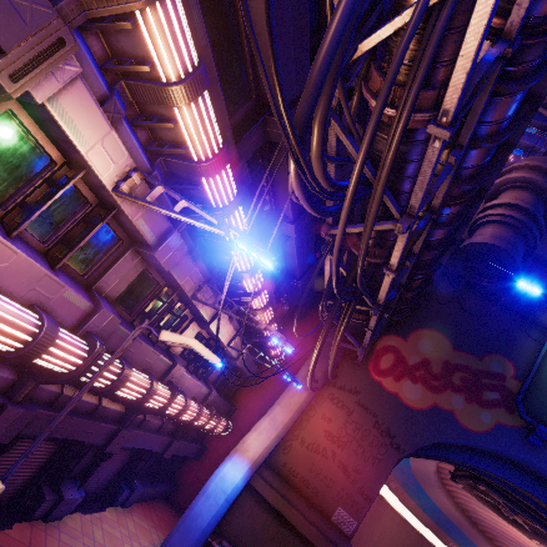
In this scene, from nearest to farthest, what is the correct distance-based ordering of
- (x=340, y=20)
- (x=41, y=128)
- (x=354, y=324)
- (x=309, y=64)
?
(x=340, y=20) → (x=41, y=128) → (x=309, y=64) → (x=354, y=324)

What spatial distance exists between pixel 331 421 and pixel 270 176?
1254 centimetres

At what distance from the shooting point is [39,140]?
5808 mm

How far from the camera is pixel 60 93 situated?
16.9 ft

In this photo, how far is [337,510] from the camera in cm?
1797

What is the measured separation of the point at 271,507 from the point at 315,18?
18427mm

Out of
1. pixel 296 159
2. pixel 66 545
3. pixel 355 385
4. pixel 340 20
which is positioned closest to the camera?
pixel 340 20

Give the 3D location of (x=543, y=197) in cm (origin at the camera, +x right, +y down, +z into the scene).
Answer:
(1322, -380, 2024)

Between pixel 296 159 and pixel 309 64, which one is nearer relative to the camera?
pixel 296 159

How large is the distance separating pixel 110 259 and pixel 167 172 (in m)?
2.26

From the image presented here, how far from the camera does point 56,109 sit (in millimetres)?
5232

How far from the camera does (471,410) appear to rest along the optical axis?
19.2 m

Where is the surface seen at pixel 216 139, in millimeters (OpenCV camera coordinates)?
(-1123, -2625, 7555)

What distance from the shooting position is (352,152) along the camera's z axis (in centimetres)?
753

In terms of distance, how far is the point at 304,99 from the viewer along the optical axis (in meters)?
4.34

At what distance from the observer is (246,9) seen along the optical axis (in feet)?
8.54

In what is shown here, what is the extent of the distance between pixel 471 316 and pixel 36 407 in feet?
64.2

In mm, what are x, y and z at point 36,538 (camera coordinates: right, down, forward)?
(-6117, 6777, 10360)

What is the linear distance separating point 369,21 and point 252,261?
24.6ft

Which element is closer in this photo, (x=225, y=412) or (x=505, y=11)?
(x=505, y=11)

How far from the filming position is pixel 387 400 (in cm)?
1966

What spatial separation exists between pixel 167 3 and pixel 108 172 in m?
2.78
